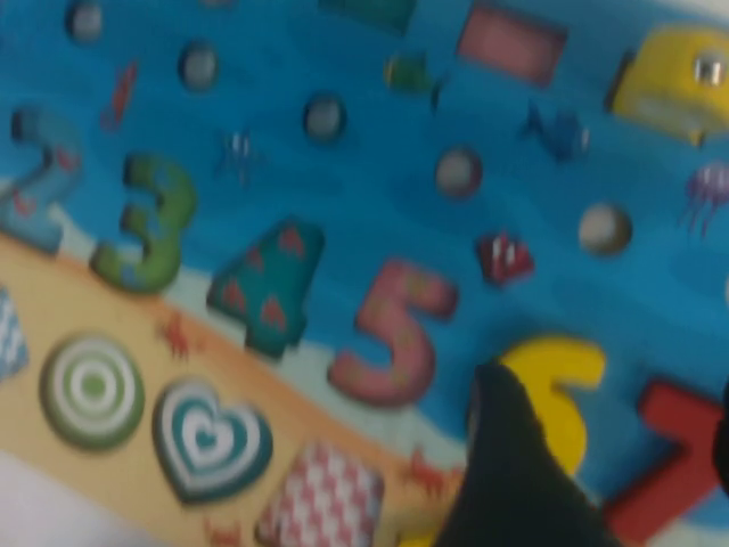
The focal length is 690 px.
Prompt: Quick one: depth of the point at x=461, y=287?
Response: Looks like 7.6 in.

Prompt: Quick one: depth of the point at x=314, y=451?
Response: Looks like 8.1 in.

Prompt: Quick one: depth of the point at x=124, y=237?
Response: Looks like 8.6 in.

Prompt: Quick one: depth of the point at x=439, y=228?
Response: Looks like 7.6 in.

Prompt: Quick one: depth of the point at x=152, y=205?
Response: Looks like 8.5 in.

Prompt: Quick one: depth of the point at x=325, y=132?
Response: Looks like 7.9 in.

